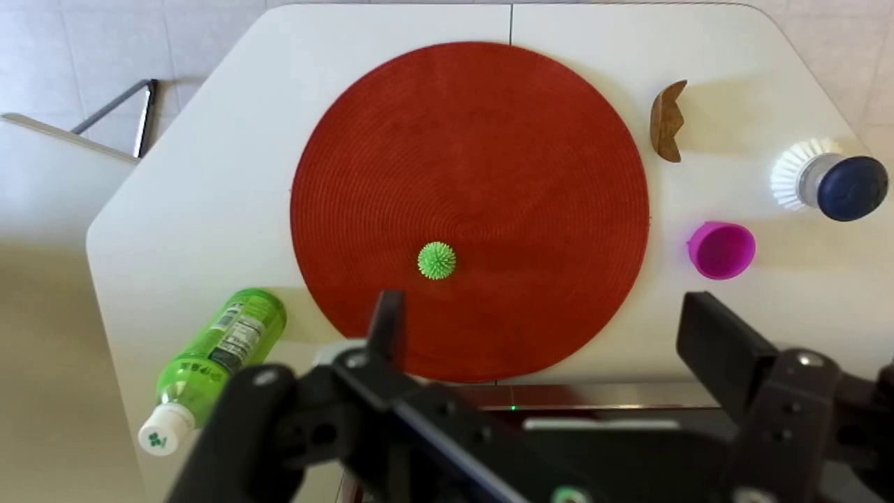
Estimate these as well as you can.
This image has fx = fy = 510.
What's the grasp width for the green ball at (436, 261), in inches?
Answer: I'd estimate 1.5 in.
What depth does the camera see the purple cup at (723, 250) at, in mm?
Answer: Roughly 525 mm.
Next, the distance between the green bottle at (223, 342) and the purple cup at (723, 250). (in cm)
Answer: Straight line: 49.6 cm.
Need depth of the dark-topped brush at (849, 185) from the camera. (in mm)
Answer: 426 mm, roughly.
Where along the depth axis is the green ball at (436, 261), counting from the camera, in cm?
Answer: The green ball at (436, 261) sits about 51.4 cm away.
